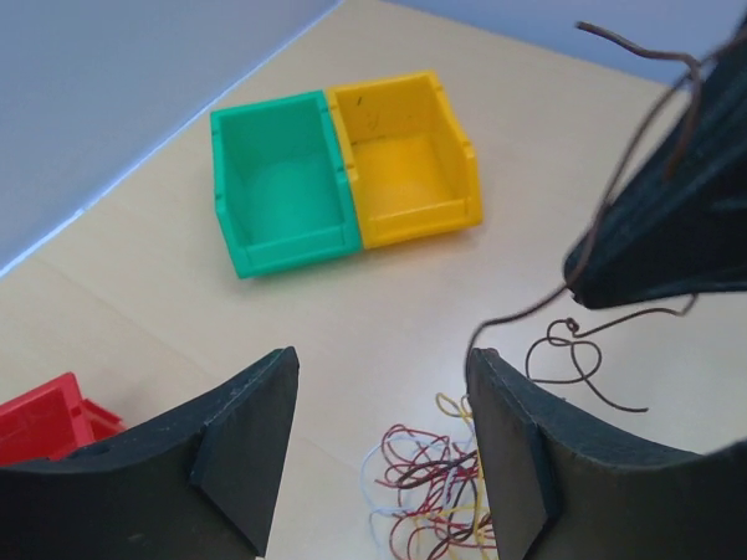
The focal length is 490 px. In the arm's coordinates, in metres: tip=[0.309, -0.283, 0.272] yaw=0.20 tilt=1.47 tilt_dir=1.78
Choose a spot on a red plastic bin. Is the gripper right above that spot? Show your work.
Red plastic bin: pixel (47, 421)
Spot straight below the gripper: (413, 513)
Gap right in the picture: about -0.272 m
Gap up in the picture: about 0.056 m
Picture right, in the arm's axes = (cos(yaw), sin(yaw)) = (cos(0.20), sin(0.20)) = (0.980, 0.199)
Picture up, in the arm's axes = (-sin(yaw), cos(yaw)) = (-0.199, 0.980)
Move = gap right * picture right + gap up * picture up = -0.272 * (0.980, 0.199) + 0.056 * (-0.199, 0.980) = (-0.278, 0.001) m
Goal = tip + move = (0.309, -0.283) + (-0.278, 0.001) = (0.031, -0.282) m
Distance to move = sqrt((-0.278)^2 + 0.001^2) = 0.278 m
Lined up (within 0.02 m)? 0.278 >= 0.02, so no
